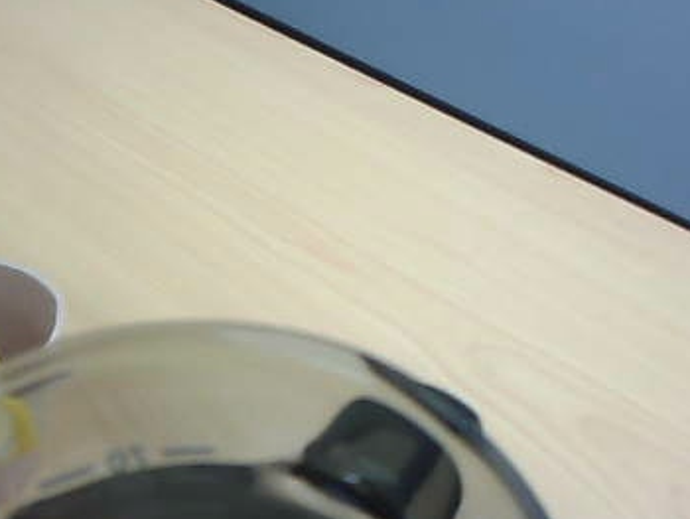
Q: Give me the range from the camera to pixel x=259, y=318. Reply in plain English.
A: Relative to the camera, pixel x=259, y=318 sits at a depth of 48 centimeters.
Q: Taking 40 centimeters as the threshold, is pixel x=393, y=257 beyond it from the camera?
A: Yes.
Q: In this picture, how far from the camera is pixel x=131, y=101? Reply in plain English.
A: Relative to the camera, pixel x=131, y=101 sits at a depth of 64 centimeters.
Q: What's the camera depth reading for pixel x=198, y=20? Reply in plain English.
A: Relative to the camera, pixel x=198, y=20 sits at a depth of 75 centimeters.
Q: How far does the camera sit from pixel x=399, y=172? Reply in plain English.
A: The z-distance from the camera to pixel x=399, y=172 is 60 centimeters.
Q: Of pixel x=529, y=204 and pixel x=566, y=97, which sits deeper in the scene? Reply in plain English.
A: Of pixel x=529, y=204 and pixel x=566, y=97, the more remote from the camera is pixel x=566, y=97.
Q: What's the spatial distance between pixel x=566, y=97 and pixel x=131, y=101? Reply in plain English.
A: The distance separating pixel x=566, y=97 and pixel x=131, y=101 is roughly 143 centimeters.
